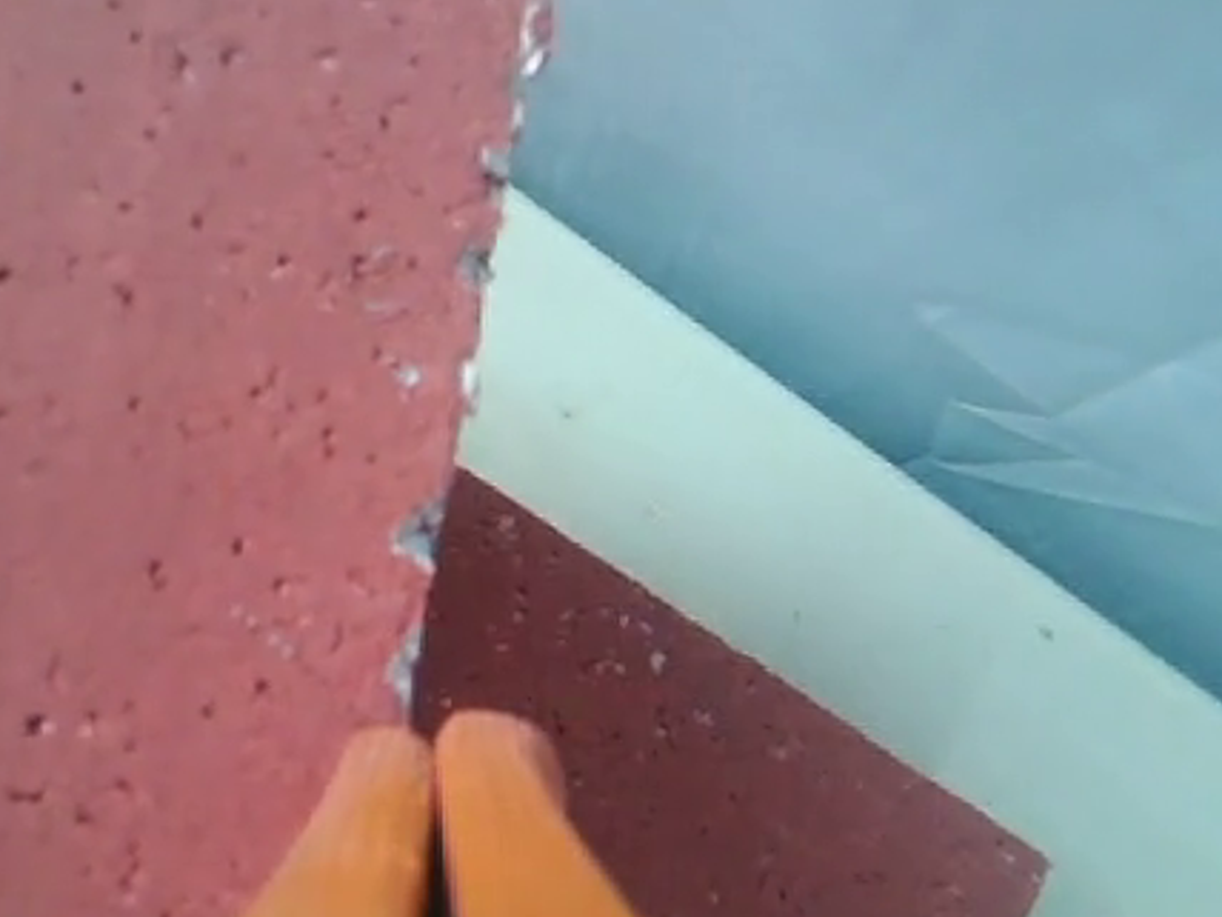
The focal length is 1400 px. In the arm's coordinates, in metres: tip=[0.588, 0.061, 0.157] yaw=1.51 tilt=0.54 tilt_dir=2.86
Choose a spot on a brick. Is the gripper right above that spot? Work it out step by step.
Brick: pixel (846, 907)
Where the gripper would land: (310, 752)
Gap right in the image: about 0.096 m
Gap up in the image: about -0.024 m
Image right, in the arm's axes = (cos(yaw), sin(yaw)) = (cos(1.51), sin(1.51)) = (0.061, 0.998)
Image up, in the arm's axes = (-sin(yaw), cos(yaw)) = (-0.998, 0.061)
Move = gap right * image right + gap up * image up = 0.096 * (0.061, 0.998) + (-0.024) * (-0.998, 0.061) = (0.030, 0.094) m
Target = tip + move = (0.588, 0.061) + (0.030, 0.094) = (0.618, 0.155) m
Distance to move = sqrt(0.030^2 + 0.094^2) = 0.099 m
Lined up (within 0.02 m)? 0.099 >= 0.02, so no
